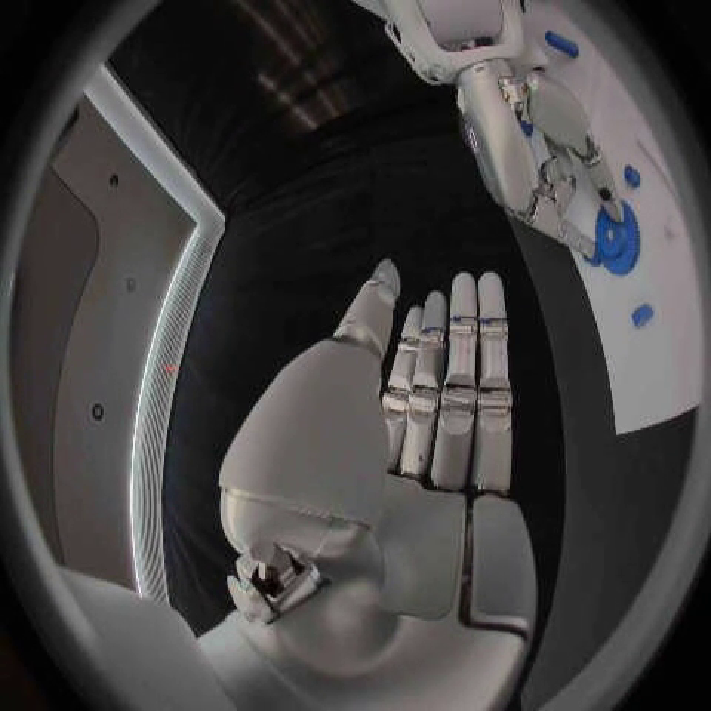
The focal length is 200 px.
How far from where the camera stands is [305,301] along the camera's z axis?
2.653 ft

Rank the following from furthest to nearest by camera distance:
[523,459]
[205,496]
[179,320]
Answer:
[179,320] > [205,496] > [523,459]

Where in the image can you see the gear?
(613, 239)

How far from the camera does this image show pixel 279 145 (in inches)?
41.91

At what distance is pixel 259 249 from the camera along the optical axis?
3.426 ft

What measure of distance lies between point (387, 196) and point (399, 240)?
0.268 meters

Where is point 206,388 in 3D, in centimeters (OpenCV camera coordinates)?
(-77.7, 13.4, 85.7)

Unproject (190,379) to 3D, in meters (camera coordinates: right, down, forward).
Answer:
(-0.970, 0.110, 0.923)

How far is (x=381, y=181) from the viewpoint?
2.989 ft

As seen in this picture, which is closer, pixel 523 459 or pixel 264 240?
pixel 523 459

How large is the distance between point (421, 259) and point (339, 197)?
579 millimetres

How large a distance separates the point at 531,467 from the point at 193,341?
5.422 ft

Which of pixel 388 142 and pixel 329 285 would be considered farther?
pixel 388 142

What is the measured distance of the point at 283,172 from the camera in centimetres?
121.3

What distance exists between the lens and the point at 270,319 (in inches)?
33.20

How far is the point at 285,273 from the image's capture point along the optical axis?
90.3 centimetres

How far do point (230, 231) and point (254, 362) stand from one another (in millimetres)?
1079

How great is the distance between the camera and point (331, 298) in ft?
2.538
